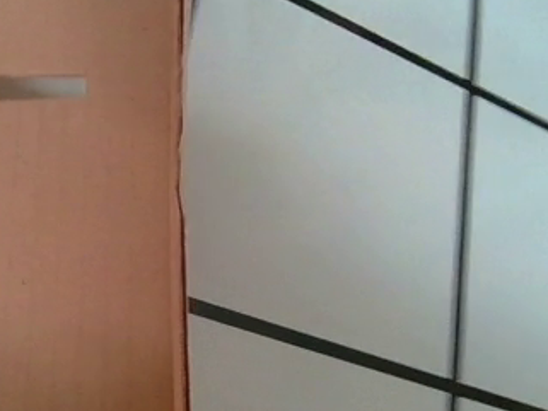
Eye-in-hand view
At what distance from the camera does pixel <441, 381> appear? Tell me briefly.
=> About 0.19 m.
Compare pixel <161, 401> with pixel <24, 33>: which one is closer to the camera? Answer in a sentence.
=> Pixel <161, 401> is nearer the lens.
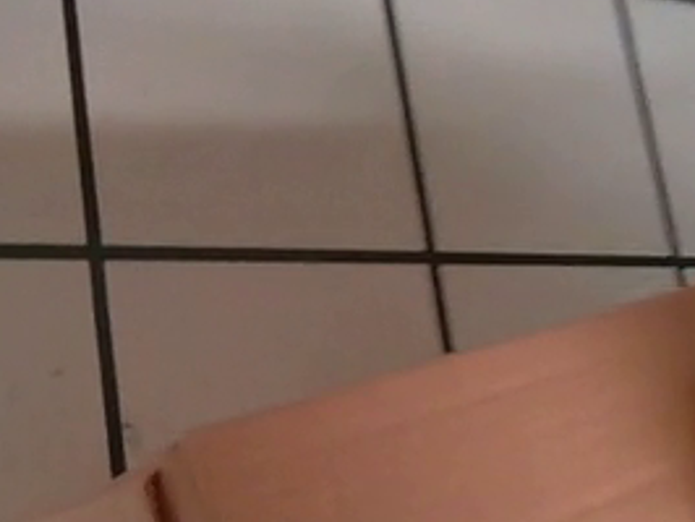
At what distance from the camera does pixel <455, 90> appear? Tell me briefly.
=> About 0.32 m.
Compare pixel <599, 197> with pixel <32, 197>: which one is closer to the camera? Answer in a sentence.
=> Pixel <32, 197> is nearer the lens.
